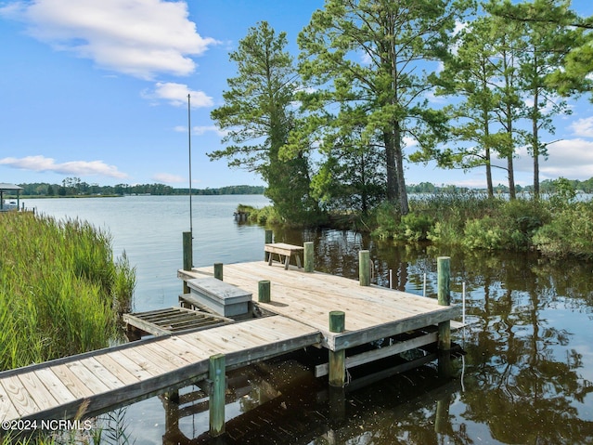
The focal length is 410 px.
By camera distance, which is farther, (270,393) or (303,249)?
(303,249)

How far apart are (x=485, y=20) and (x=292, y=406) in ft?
81.7

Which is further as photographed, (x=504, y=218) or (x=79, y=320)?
(x=504, y=218)

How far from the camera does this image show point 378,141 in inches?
1003

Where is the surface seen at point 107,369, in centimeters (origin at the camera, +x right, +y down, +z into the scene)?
(-213, 165, 464)

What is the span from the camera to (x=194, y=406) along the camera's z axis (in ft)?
18.0

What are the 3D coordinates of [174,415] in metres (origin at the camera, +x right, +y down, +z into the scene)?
(-1.55, 2.45, 5.25)

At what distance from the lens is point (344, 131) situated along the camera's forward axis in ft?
68.2

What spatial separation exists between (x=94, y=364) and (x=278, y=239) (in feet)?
60.3

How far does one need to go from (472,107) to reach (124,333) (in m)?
21.6

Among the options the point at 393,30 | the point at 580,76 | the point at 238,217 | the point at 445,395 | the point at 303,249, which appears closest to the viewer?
the point at 445,395

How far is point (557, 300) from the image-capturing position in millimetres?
9977

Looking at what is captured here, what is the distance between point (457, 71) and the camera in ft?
66.7

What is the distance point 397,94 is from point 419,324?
57.2 ft

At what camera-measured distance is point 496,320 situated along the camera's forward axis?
859 centimetres

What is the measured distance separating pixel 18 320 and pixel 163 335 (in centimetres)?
196

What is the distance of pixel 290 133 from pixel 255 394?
19581 mm

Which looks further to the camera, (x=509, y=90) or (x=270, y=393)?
(x=509, y=90)

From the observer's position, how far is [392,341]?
7795mm

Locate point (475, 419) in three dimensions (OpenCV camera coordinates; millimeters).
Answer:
(2184, 2399, 5029)

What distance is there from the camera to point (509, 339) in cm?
752

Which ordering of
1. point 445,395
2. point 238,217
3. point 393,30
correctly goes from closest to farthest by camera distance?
point 445,395
point 393,30
point 238,217

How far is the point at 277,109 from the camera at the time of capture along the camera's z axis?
1193 inches
